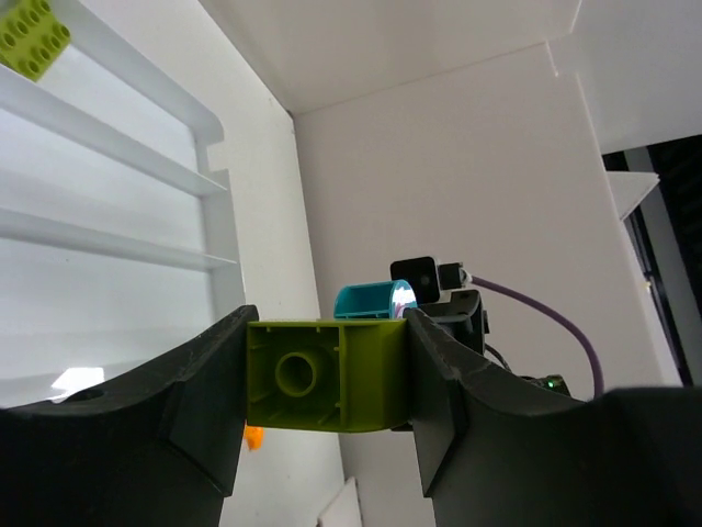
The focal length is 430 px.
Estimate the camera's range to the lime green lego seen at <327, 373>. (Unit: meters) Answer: 0.131
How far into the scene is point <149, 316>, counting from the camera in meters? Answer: 0.345
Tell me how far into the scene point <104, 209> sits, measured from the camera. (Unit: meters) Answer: 0.320
